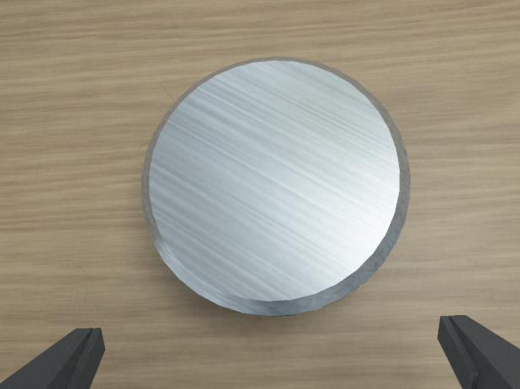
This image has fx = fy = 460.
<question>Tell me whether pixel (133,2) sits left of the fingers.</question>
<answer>yes</answer>
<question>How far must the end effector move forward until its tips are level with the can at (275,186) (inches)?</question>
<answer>1.6 in ahead.</answer>
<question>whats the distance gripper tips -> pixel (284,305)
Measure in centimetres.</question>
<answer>2.2 cm from the fingertips.</answer>
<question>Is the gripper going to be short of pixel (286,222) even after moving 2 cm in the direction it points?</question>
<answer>yes</answer>
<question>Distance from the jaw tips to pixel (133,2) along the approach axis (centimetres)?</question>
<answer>13.7 cm ahead.</answer>
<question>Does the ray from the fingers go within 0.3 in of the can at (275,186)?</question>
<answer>no</answer>
